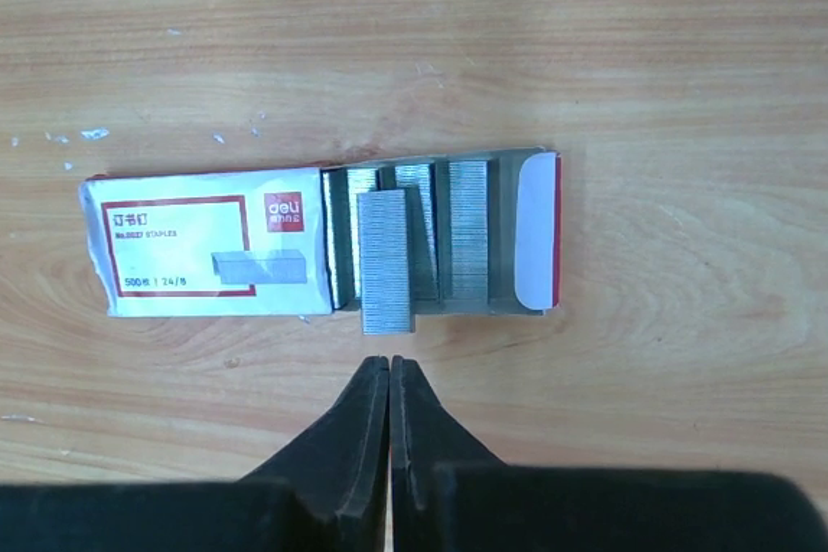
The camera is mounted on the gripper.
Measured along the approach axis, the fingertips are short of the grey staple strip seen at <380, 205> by 2.9 cm.
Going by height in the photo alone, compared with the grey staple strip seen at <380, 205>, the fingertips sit lower.
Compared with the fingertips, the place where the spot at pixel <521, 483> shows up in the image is lower.
